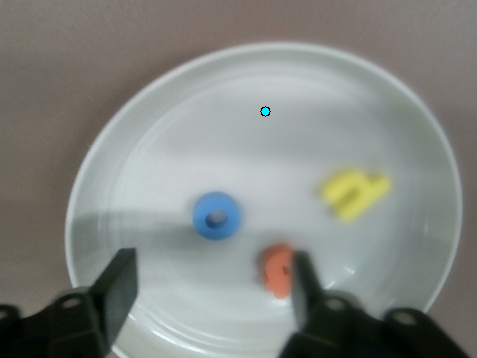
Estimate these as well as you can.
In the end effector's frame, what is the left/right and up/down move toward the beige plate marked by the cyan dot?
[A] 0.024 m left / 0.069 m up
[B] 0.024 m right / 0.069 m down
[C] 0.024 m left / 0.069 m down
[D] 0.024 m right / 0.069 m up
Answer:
D
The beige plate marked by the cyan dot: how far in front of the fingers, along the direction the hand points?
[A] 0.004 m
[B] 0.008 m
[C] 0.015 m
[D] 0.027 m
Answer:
D
